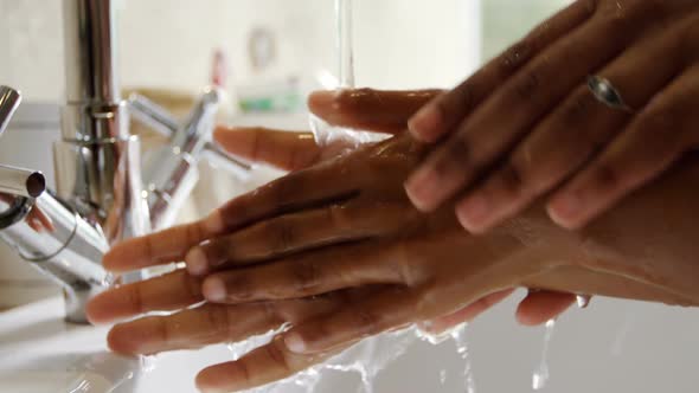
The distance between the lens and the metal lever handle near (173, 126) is fifty-four centimetres.
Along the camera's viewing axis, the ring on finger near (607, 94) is thirty-seven centimetres out.
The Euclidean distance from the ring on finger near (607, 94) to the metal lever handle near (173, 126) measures twenty-four centimetres.
